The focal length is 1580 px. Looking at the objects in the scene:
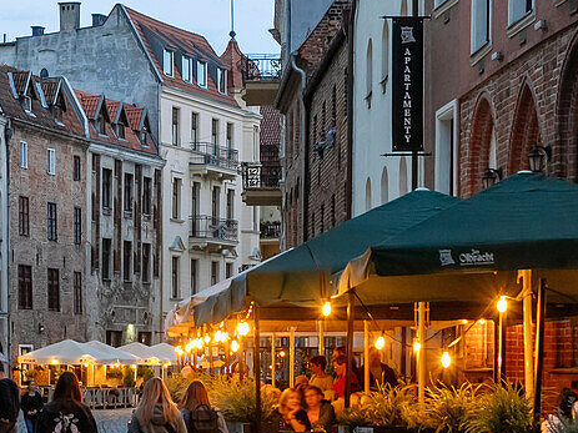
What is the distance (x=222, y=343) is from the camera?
1347 inches

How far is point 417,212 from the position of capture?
14.3 metres

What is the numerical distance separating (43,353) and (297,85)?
11218 mm

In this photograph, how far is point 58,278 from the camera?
239ft

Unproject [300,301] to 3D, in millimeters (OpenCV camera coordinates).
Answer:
(107, 814, 15135)

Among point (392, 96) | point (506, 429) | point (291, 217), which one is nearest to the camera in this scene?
point (506, 429)

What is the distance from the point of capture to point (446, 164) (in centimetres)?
2578

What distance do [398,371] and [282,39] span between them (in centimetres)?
2792

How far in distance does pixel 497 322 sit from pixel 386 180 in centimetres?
1662

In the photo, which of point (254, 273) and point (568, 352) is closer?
point (254, 273)

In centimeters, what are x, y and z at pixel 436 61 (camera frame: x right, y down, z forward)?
(242, -255, 2634)

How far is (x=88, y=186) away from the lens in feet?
247

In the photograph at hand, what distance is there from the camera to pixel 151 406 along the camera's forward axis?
13126 mm

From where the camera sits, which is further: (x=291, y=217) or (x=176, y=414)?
(x=291, y=217)

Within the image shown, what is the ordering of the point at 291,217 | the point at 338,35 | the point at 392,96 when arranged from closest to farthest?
the point at 392,96 → the point at 338,35 → the point at 291,217

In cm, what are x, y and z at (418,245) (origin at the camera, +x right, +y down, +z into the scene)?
(95, 21, 1161)

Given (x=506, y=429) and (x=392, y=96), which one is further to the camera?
(x=392, y=96)

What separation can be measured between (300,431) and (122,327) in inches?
2503

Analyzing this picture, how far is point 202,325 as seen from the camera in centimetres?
1886

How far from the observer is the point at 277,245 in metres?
54.9

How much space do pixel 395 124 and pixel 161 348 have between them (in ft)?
91.7

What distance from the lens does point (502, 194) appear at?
12288 millimetres

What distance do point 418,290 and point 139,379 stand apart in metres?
46.0
